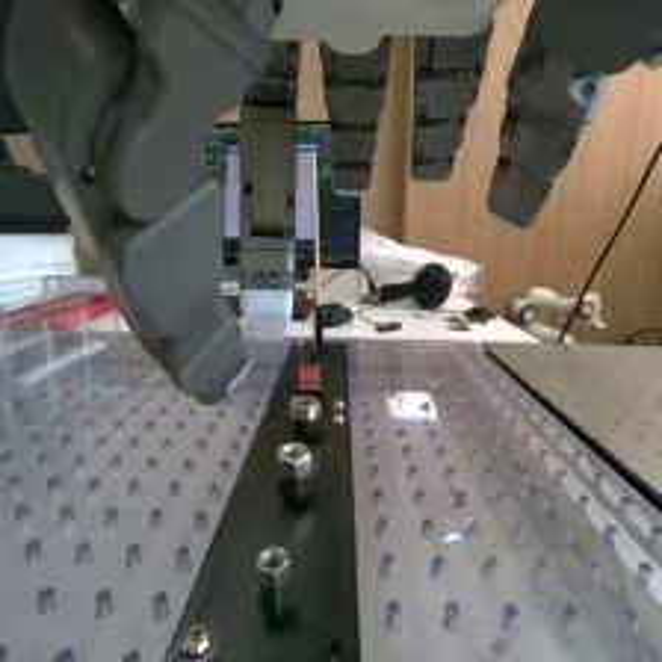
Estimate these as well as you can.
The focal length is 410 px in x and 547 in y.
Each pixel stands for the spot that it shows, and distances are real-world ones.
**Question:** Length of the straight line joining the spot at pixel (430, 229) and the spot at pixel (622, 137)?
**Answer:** 143 centimetres.

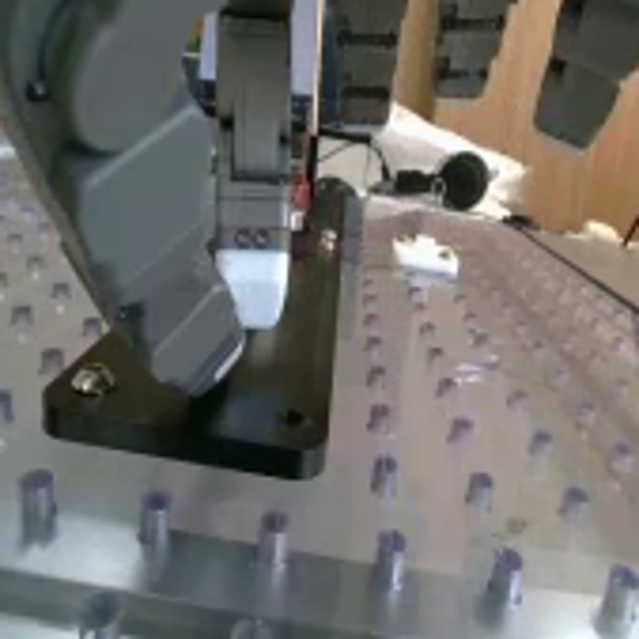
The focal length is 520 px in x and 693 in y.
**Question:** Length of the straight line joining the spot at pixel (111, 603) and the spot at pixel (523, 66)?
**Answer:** 291 centimetres.

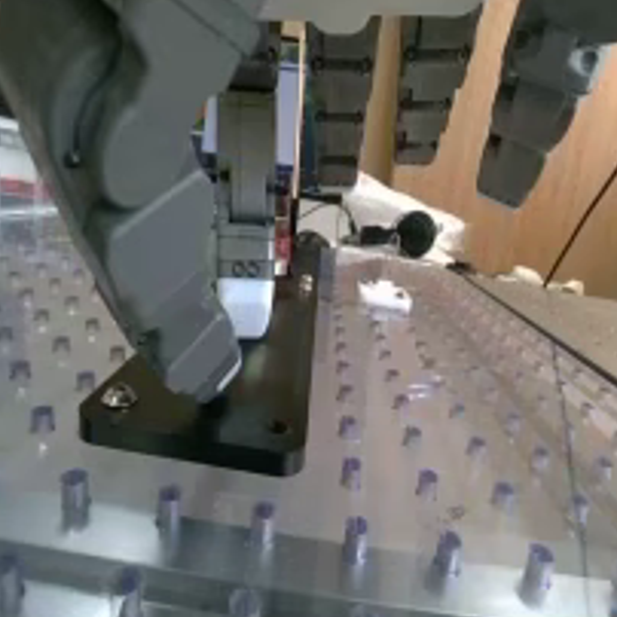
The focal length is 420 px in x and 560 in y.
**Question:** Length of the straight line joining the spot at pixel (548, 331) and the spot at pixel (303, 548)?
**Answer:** 31 centimetres.

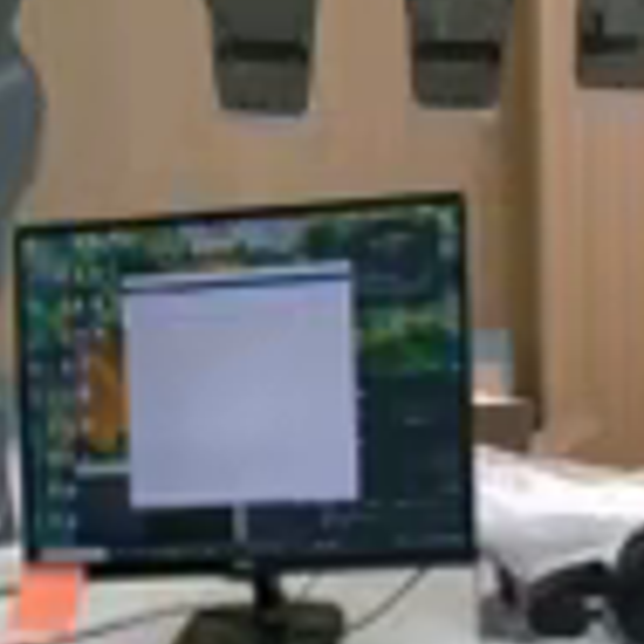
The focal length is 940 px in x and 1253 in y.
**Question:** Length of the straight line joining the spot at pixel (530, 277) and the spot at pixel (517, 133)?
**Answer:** 33 centimetres.

